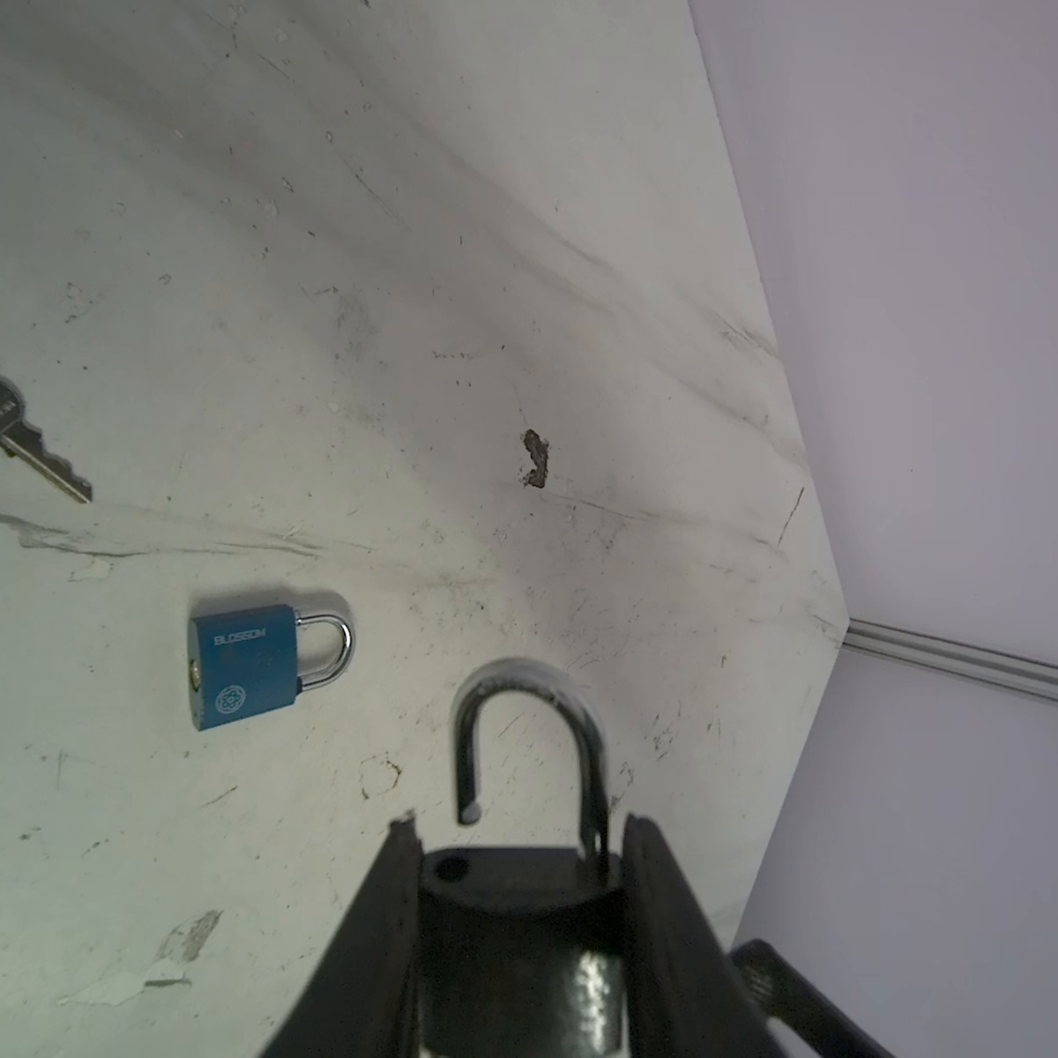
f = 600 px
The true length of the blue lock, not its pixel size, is 6.5 centimetres.
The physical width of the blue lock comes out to 3.7 centimetres.
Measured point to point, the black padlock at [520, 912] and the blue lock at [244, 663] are 16.5 centimetres apart.
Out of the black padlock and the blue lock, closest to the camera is the black padlock.
